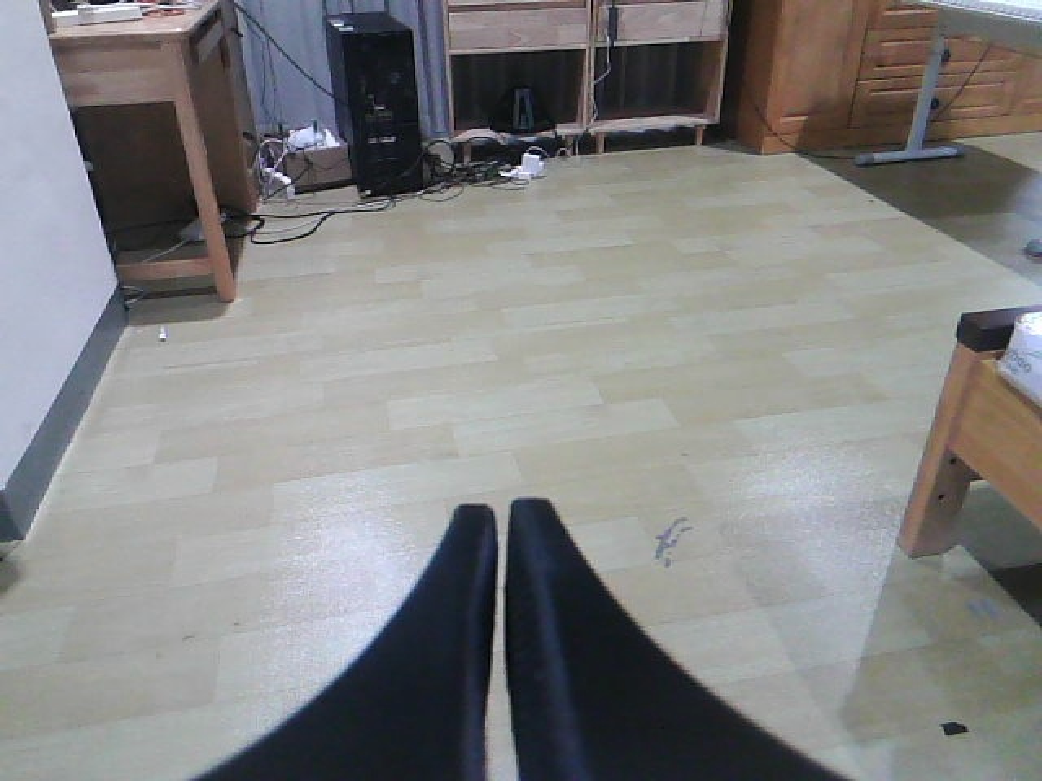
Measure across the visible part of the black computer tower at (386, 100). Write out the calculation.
Real size ≈ 25.2 cm
Edges: (349, 107), (418, 96)
Apparent size = √((418 − 349)² + (107 − 96)²) = 70 px
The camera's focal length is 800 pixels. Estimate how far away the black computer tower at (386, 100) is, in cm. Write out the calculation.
Depth = focal length × real size / apparent size = 800 × 25.2 / 70 = 288.0 cm
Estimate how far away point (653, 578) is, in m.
1.324
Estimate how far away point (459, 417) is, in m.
1.751
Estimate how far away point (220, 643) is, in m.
1.238
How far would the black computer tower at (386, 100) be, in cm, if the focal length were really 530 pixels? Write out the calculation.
Depth = focal length × real size / apparent size = 530 × 25.2 / 70 = 190.8 cm
